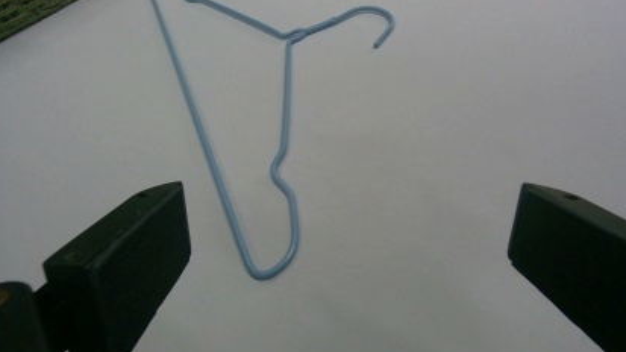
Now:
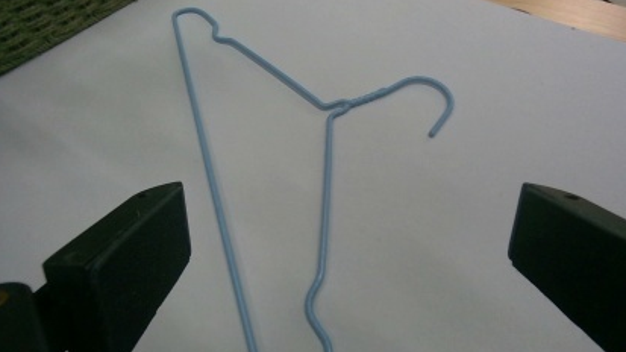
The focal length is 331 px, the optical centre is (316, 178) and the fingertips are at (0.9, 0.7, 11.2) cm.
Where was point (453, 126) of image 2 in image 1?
[396, 39]
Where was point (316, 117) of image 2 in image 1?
[276, 46]
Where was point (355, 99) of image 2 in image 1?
[310, 27]
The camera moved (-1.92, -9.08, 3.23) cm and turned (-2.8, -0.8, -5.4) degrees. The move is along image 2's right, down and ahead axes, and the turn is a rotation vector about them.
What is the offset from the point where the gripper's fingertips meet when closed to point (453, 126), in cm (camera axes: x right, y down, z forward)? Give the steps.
In image 1: (396, 39)
Lens distortion: small
Without the rotation = (396, 39) rotated by (2.8, 0.8, 5.4) degrees = (417, 28)
Disparity in y = 28 - 126 = -98 px
Pixels from centre = 28 - 178 = -150 px
Depth = (focal length · move down - pixels from centre · move ahead) / disparity = (331 · (-9.08) - (-150) · 3.23) / (-98) = (-3005.48 - (-484.5)) / (-98) = -2520.98 / (-98) = 25.7 cm
Right of the camera = (x - centre x) · depth / focal length = (453 - 316) · 25.7 / 331 = 10.6 cm
Down from the camera = (y - centre y) · depth / focal length = (126 - 178) · 25.7 / 331 = -4.0 cm
From the fingertips = (right, down, depth) - fingertips = (10.6, -4.0, 25.7) - (0.9, 0.7, 11.2) = (9.7, -4.7, 14.5) cm
Is that point where the fingertips would close? no
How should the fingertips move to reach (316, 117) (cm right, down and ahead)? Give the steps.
In image 1: (276, 46)
Lens distortion: small
Without the rotation = (276, 46) rotated by (2.8, 0.8, 5.4) degrees = (293, 24)
Disparity in y = 24 - 117 = -93 px
Pixels from centre = 24 - 178 = -154 px
Depth = (focal length · move down - pixels from centre · move ahead) / disparity = (331 · (-9.08) - (-154) · 3.23) / (-93) = (-3005.48 - (-497.42)) / (-93) = -2508.06 / (-93) = 27.0 cm
Right of the camera = (x - centre x) · depth / focal length = (316 - 316) · 27.0 / 331 = 0.0 cm
Down from the camera = (y - centre y) · depth / focal length = (117 - 178) · 27.0 / 331 = -5.0 cm
From the fingertips = (right, down, depth) - fingertips = (0.0, -5.0, 27.0) - (0.9, 0.7, 11.2) = (-0.9, -5.7, 15.8) cm
Is that point where the fingertips would close? no
